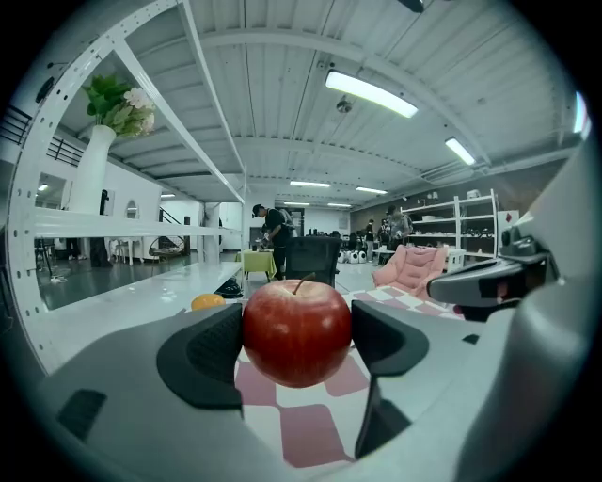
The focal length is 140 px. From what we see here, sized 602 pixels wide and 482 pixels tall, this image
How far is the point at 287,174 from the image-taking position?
4.200m

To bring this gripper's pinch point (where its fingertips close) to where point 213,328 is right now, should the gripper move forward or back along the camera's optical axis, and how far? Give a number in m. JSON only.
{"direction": "back", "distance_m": 0.053}

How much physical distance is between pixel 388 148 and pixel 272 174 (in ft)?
10.685

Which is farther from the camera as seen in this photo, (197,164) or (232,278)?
(232,278)

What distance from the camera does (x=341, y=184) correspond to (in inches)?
187.92

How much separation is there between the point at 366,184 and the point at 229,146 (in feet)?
16.048

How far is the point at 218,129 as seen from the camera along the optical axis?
90.0cm

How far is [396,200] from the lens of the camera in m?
4.668

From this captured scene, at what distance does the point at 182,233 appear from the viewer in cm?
52.2

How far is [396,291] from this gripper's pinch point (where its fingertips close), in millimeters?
566

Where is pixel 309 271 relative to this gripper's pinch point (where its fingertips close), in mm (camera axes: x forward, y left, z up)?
(1141, -84, -255)

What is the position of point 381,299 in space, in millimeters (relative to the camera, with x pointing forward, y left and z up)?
(441, -291, -223)

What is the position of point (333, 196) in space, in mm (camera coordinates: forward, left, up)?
(5017, -1236, 1507)

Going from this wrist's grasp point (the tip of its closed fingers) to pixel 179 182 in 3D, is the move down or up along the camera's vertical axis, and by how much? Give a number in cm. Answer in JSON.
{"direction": "up", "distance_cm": 51.5}

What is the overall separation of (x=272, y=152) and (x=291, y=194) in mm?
2037

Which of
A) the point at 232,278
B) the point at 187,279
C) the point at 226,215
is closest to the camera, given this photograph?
the point at 187,279

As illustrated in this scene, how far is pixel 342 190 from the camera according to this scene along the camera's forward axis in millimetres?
4921

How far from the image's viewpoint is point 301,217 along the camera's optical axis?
5.146 metres

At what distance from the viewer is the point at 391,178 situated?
155.71 inches

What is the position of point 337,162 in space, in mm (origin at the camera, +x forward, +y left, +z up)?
(3363, -970, 1941)

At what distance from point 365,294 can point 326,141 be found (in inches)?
118.42

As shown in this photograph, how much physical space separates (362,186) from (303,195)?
2081 millimetres

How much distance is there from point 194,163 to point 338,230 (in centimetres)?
504.2

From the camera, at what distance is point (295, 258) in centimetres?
119.3

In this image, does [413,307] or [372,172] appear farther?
[372,172]

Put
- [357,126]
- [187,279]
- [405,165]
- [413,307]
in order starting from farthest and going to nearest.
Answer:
[405,165] > [357,126] > [187,279] > [413,307]

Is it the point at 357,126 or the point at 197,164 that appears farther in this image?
the point at 357,126
